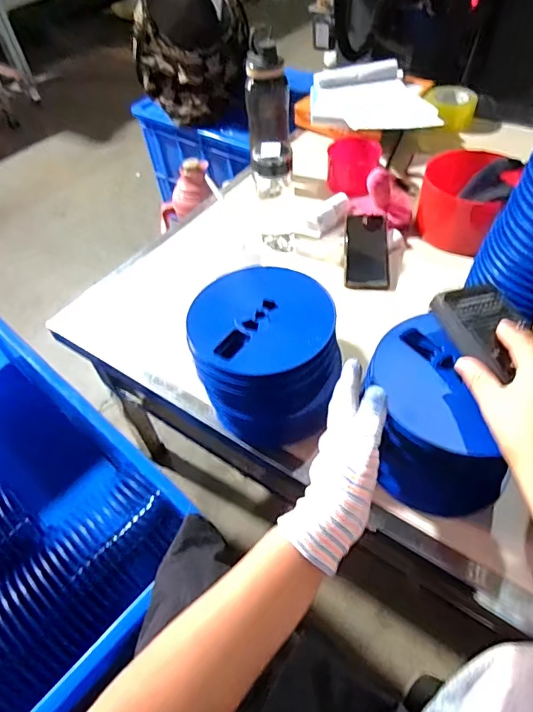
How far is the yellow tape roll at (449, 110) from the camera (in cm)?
108.5
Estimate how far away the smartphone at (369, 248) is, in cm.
80.7
